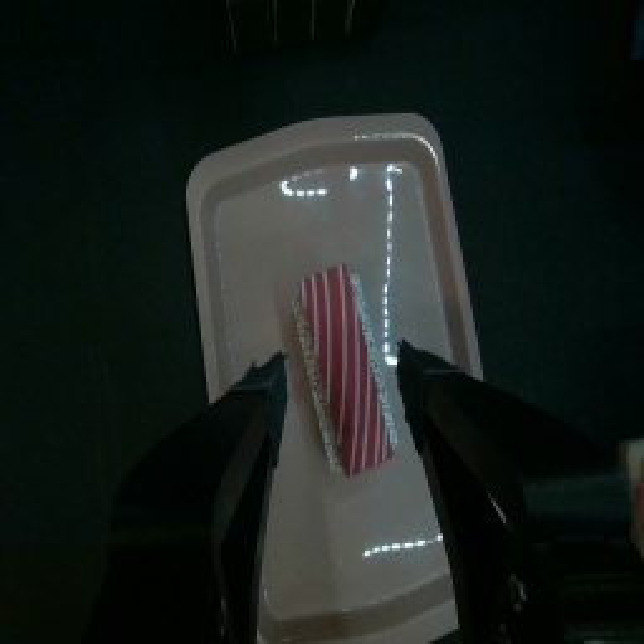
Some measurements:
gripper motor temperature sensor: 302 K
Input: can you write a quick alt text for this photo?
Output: a black robot gripper reaches over a pale tray holding a red and white striped piece that looks like sushi.
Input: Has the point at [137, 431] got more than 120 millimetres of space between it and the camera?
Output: Yep
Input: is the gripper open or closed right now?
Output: it's open, with a clear gap between the two fingers.
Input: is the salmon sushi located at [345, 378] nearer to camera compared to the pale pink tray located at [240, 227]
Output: Yep
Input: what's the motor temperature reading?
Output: 302 K
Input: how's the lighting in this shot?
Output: it's quite dim, with a few bright reflections on the shiny surface.
